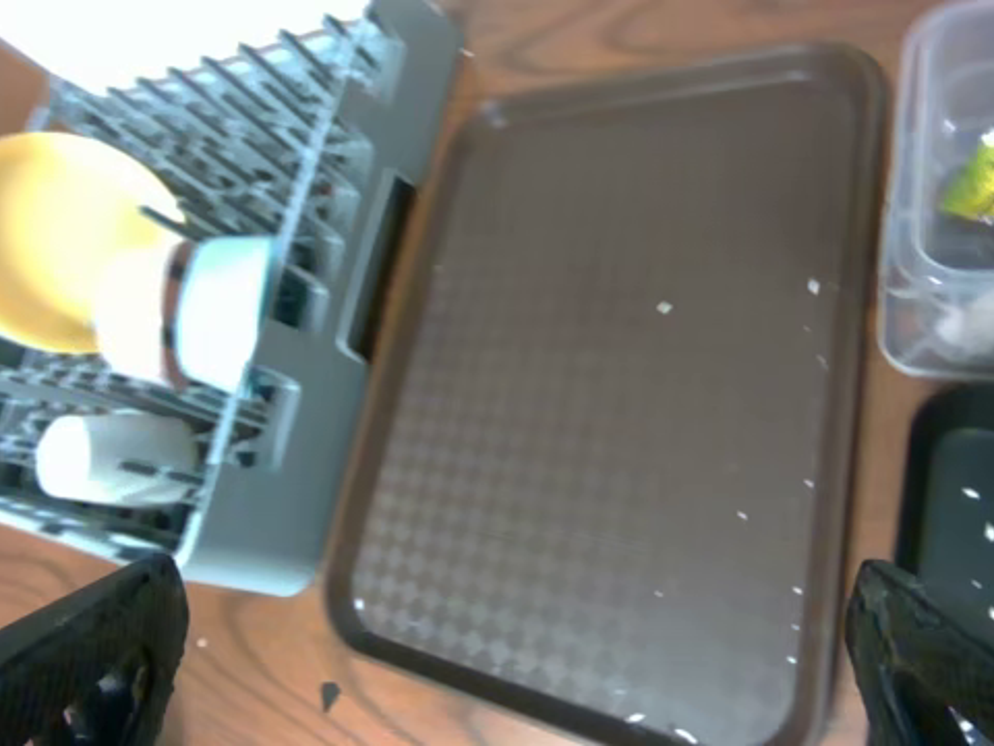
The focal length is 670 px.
The brown tray located at 589,550 sits 288 mm from the gripper's fingertips.
